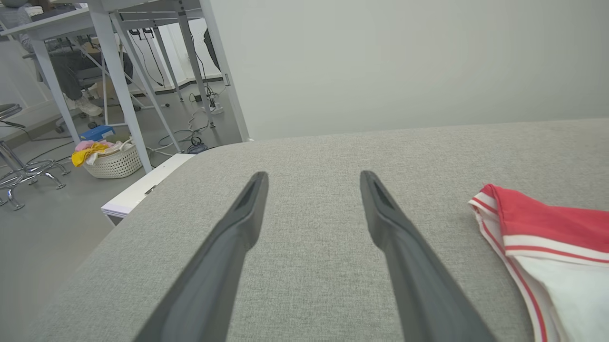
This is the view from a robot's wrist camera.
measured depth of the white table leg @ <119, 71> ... 35.1 in
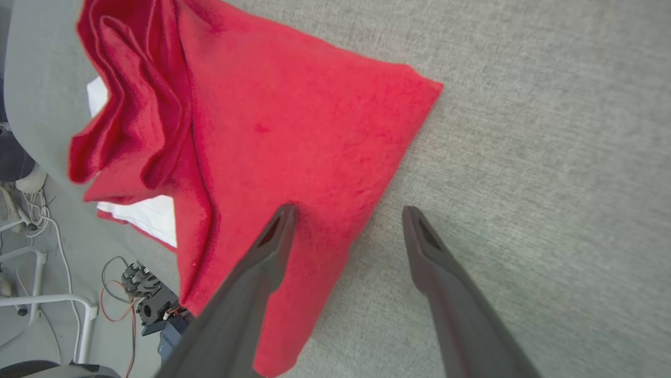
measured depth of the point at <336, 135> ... 4.3 in
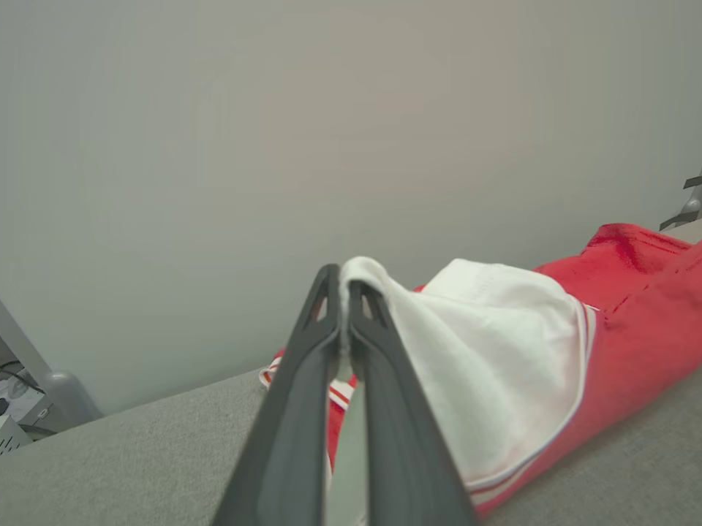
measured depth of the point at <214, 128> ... 14.9 in
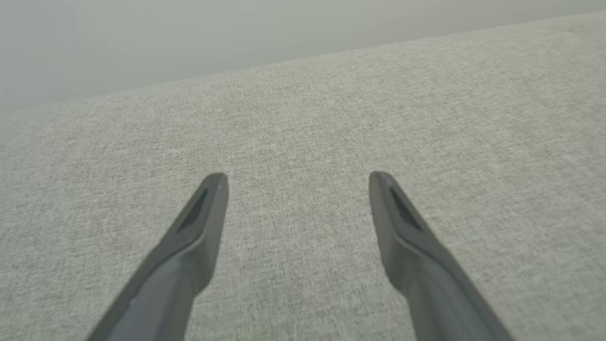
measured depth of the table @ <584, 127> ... 7.1 in
